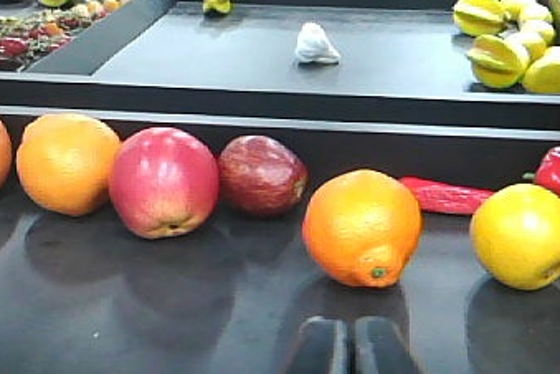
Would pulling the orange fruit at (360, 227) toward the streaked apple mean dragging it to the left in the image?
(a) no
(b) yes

b

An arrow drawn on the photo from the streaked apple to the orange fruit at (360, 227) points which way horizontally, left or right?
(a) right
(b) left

a

